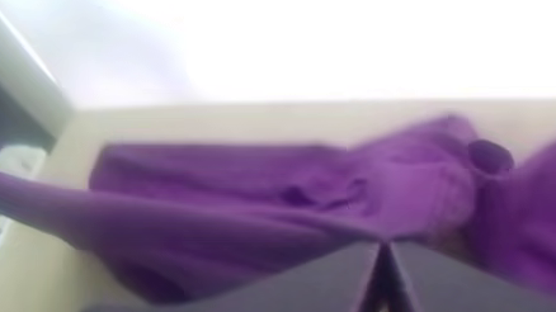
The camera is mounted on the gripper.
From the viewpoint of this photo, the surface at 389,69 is 65.0 centimetres away.
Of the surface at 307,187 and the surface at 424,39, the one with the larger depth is the surface at 424,39.
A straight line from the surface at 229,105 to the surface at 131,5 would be 30.9 centimetres long.
